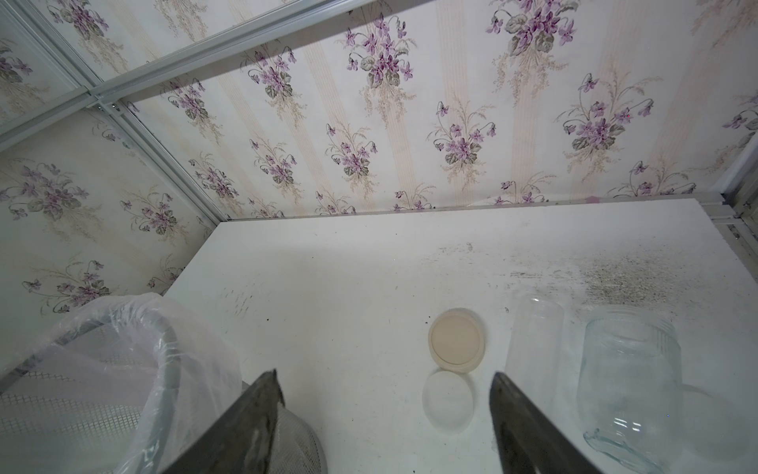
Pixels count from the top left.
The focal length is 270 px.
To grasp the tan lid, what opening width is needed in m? 0.08 m.
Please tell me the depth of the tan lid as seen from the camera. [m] 0.40 m.
